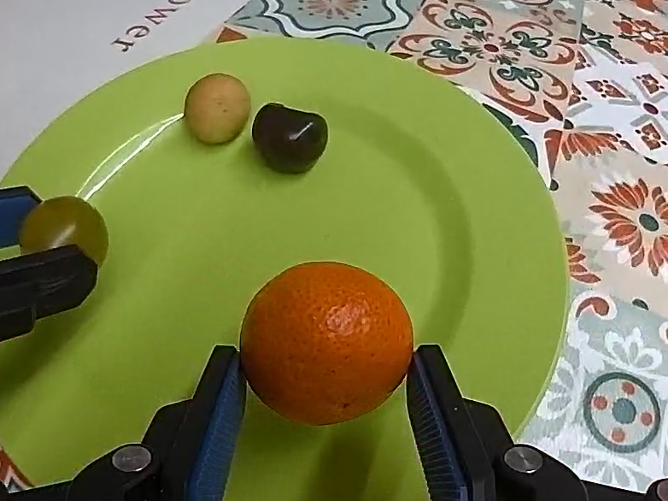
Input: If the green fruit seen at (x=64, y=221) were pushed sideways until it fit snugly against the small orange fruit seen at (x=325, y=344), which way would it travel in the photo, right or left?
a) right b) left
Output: a
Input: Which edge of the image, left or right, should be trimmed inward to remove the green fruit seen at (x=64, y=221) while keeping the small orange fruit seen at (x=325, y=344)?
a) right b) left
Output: b
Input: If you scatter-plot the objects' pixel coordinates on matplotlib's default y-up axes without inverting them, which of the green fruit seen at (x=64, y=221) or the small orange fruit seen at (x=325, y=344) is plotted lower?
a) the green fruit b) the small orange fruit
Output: a
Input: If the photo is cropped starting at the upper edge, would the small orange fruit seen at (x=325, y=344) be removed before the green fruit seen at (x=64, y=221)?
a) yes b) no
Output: b
